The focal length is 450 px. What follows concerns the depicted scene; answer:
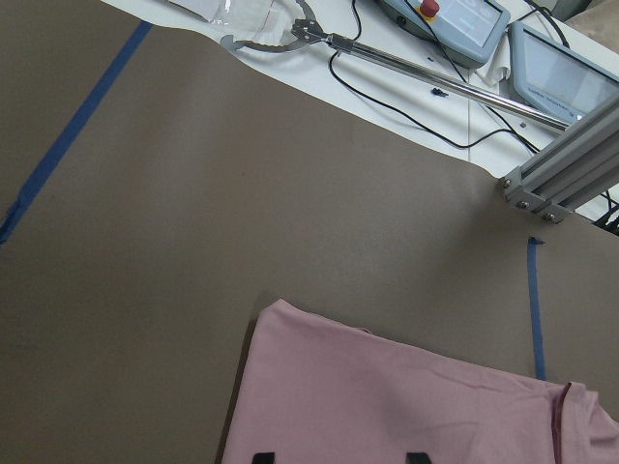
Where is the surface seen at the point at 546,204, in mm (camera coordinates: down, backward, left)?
(-29, -439, -231)

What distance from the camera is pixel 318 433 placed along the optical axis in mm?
278

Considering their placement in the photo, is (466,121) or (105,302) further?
(466,121)

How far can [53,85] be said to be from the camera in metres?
0.327

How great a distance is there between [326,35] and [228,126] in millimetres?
310

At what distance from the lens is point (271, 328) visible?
0.299m

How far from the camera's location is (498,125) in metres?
0.707

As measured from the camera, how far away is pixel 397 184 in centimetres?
40.9

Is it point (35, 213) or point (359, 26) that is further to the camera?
point (359, 26)

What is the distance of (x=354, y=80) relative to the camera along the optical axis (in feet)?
2.060

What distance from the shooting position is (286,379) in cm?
28.6

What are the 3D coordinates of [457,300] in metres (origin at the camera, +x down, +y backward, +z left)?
(0.054, -0.370, -0.122)

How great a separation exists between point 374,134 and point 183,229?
21.1 cm

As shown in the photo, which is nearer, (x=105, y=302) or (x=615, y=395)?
(x=105, y=302)

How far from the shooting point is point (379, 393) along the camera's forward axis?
30.6 centimetres

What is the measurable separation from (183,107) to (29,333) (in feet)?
0.655

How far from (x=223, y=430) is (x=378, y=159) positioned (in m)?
0.264

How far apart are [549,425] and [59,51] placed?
1.548 ft

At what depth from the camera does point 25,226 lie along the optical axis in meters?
0.274

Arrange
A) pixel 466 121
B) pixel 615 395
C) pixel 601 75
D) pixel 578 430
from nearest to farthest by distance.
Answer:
pixel 578 430 < pixel 615 395 < pixel 466 121 < pixel 601 75

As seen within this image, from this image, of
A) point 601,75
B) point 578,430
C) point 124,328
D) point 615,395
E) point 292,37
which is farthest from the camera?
point 601,75

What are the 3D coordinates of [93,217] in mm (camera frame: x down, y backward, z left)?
(-11, -292, 141)

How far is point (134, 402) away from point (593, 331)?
0.391m
